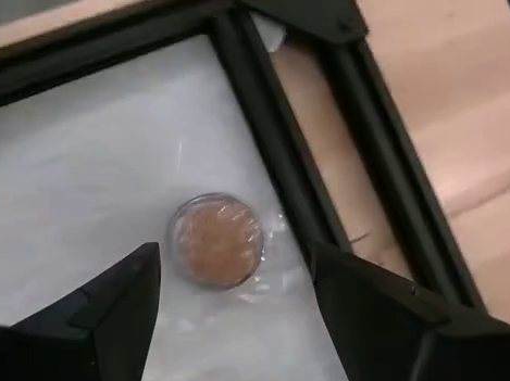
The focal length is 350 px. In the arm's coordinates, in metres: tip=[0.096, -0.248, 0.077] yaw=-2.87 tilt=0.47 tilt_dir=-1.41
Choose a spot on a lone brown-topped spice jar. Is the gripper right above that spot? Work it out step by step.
Lone brown-topped spice jar: at (216, 241)
Where the gripper would land: (225, 251)
Gap right in the image ≈ -0.004 m
Gap up in the image ≈ 0.004 m
Image right, in the arm's axes = (cos(yaw), sin(yaw)) = (cos(-2.87), sin(-2.87)) = (-0.963, -0.268)
Image up, in the arm's axes = (-sin(yaw), cos(yaw)) = (0.268, -0.963)
Move = gap right × image right + gap up × image up = -0.004 × (-0.963, -0.268) + 0.004 × (0.268, -0.963) = (0.005, -0.003) m
Target = tip + move = (0.096, -0.248) + (0.005, -0.003) = (0.101, -0.251) m
Distance to move = √(0.005² + (-0.003)²) = 0.006 m
Lined up (within 0.02 m)? 0.006 < 0.02, so yes
